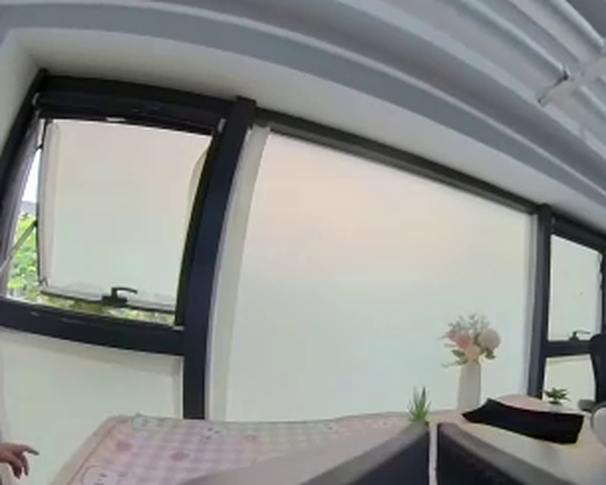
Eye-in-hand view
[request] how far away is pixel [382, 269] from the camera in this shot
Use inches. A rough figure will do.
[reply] 51 inches
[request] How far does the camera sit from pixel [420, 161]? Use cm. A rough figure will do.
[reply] 132 centimeters
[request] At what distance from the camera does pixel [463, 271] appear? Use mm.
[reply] 1339 millimeters
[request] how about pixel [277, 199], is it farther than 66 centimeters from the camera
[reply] Yes
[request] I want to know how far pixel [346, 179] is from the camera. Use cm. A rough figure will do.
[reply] 133 centimeters
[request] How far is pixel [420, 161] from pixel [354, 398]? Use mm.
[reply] 1114 millimeters
